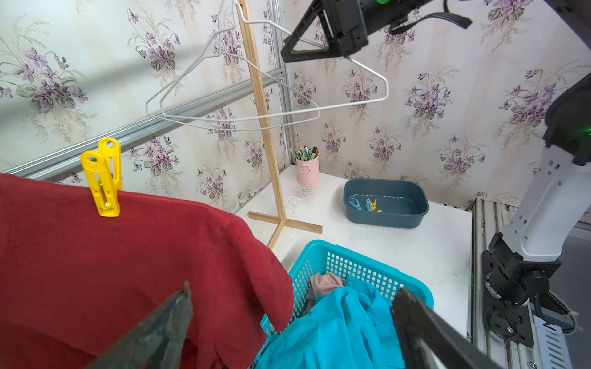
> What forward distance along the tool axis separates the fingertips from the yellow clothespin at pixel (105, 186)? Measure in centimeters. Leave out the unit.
6.8
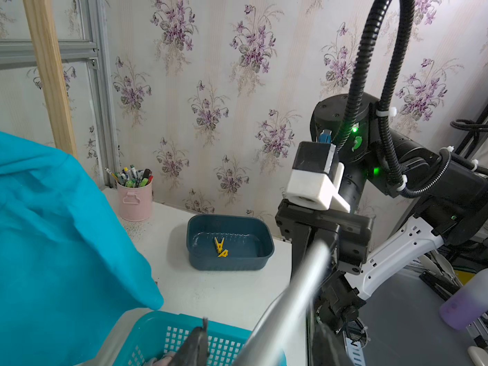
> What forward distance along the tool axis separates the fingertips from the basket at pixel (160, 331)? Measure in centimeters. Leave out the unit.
20.8
